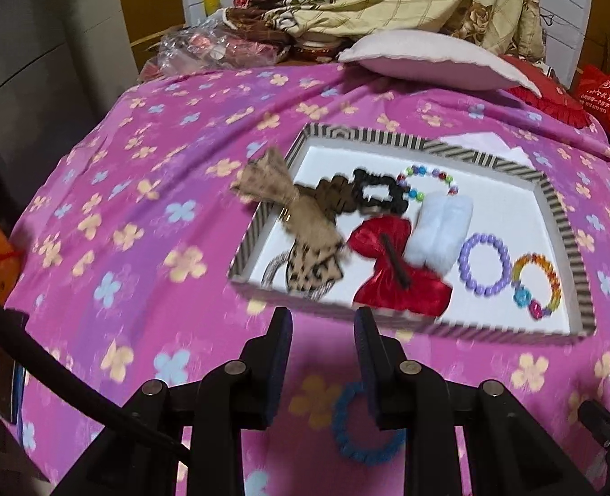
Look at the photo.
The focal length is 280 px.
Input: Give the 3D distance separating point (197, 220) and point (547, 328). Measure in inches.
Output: Looks like 14.6 in.
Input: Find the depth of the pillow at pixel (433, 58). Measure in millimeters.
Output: That's 363 mm.
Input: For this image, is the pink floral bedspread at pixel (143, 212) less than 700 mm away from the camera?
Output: Yes
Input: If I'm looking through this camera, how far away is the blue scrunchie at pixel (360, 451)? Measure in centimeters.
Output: Maybe 15.1 cm.
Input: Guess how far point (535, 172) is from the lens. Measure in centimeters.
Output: That's 26.0 cm.
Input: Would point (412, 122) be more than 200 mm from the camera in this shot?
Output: Yes
